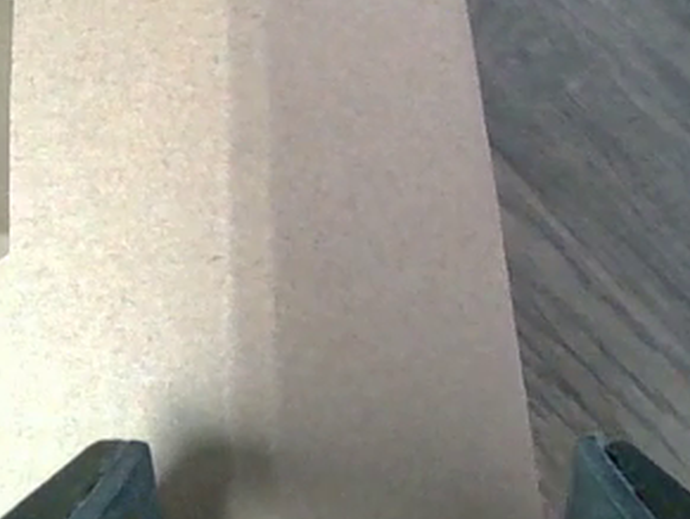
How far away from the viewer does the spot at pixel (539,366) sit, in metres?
0.309 m
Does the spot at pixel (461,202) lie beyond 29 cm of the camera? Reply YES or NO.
NO
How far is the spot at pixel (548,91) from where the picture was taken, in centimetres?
33.3 cm
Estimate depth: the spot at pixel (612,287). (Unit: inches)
12.2 in
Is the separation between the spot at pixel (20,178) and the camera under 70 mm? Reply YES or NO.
NO
